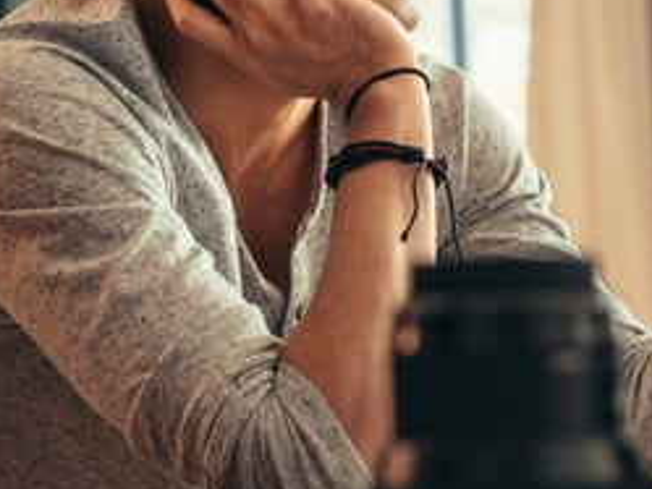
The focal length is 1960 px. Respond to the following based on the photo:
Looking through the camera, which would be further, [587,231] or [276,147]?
[587,231]

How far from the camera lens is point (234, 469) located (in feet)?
3.58

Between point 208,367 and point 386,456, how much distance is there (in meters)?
0.51

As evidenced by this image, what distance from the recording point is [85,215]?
4.07 ft

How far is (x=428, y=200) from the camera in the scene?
4.47 ft

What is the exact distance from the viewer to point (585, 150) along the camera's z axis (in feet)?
12.9

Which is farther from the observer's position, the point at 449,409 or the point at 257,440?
the point at 257,440

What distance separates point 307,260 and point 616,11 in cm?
249

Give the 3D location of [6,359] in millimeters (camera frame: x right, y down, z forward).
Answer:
(-227, 82, 1432)

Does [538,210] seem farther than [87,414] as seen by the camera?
Yes

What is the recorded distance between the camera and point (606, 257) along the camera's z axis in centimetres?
385

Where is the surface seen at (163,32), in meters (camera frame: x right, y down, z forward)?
(-0.13, -0.18, 1.64)

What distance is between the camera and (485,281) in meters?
0.60

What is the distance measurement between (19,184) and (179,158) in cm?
19

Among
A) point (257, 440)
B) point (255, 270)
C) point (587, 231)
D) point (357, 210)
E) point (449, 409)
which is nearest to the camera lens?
point (449, 409)

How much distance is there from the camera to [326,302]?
4.02 ft

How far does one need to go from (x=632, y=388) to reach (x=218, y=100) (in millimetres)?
453

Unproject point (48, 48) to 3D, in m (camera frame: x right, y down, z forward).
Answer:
(-0.19, -0.14, 1.40)

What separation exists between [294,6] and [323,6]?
3 centimetres

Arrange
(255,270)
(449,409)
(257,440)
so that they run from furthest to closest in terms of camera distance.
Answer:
(255,270)
(257,440)
(449,409)

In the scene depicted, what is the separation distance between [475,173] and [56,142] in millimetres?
503

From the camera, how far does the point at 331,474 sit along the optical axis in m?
1.10

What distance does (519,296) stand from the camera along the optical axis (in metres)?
0.60
